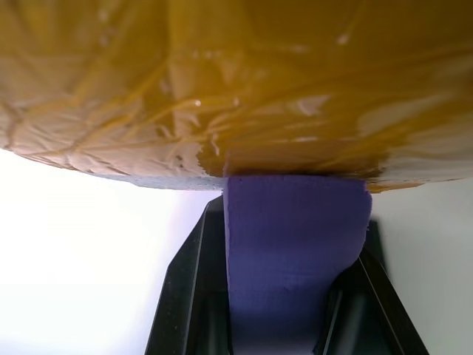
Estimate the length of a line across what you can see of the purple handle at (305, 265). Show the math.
Real span ≈ 2.7 cm
Endpoints: (226, 265), (351, 265)
Apparent span = 351 − 226 = 125 px
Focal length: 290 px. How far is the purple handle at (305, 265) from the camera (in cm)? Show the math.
Depth = focal length × real span / apparent span = 290 × 2.7 / 125 = 6.3 cm
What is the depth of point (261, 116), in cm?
4.5
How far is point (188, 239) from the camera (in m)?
0.069
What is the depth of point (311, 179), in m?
0.057
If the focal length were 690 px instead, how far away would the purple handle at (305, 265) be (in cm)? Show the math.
Depth = focal length × real span / apparent span = 690 × 2.7 / 125 = 14.9 cm
